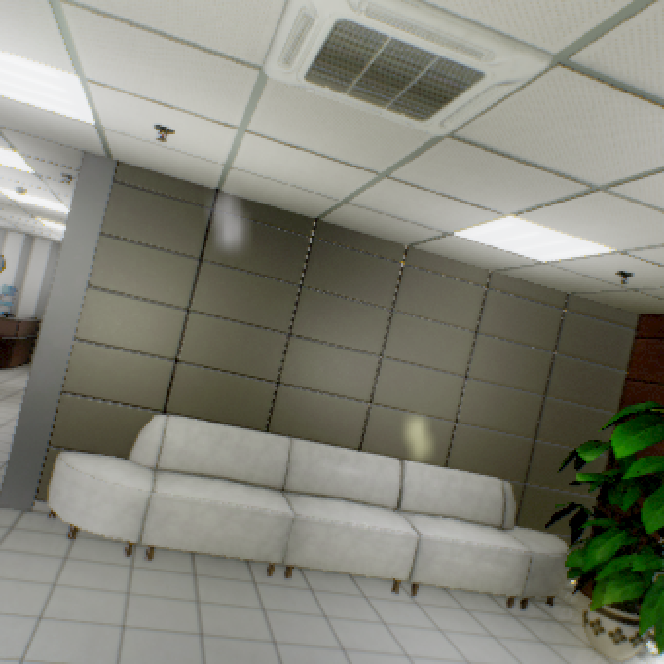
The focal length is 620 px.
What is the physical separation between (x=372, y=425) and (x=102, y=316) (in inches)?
113

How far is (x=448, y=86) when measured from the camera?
107 inches

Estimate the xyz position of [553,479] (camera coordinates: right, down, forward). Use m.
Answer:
(2.53, 1.69, 7.04)

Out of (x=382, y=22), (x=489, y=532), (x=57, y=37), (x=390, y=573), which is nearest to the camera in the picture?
(x=382, y=22)

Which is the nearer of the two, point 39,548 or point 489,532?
point 39,548

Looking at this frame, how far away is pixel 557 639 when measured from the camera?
5457 millimetres

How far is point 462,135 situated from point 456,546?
155 inches

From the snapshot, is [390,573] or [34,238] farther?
[34,238]

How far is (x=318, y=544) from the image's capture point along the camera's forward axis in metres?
5.43

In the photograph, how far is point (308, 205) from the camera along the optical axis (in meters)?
5.75

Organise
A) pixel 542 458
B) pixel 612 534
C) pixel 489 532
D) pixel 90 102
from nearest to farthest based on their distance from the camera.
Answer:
1. pixel 90 102
2. pixel 612 534
3. pixel 489 532
4. pixel 542 458

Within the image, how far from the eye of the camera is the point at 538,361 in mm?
6956

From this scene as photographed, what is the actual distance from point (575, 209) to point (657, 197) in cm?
59

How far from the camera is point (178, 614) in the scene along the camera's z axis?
14.1ft

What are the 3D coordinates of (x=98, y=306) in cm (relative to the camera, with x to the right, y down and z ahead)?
(-215, -23, 577)

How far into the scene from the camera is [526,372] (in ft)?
22.7

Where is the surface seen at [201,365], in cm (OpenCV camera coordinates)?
(-126, 33, 602)

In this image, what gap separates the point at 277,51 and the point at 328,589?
14.3 ft

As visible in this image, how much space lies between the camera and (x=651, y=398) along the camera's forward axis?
22.3ft

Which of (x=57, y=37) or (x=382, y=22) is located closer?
(x=382, y=22)

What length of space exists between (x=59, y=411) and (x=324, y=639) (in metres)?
3.12

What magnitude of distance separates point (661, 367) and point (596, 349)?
685mm

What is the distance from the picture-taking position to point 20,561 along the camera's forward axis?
4.55m
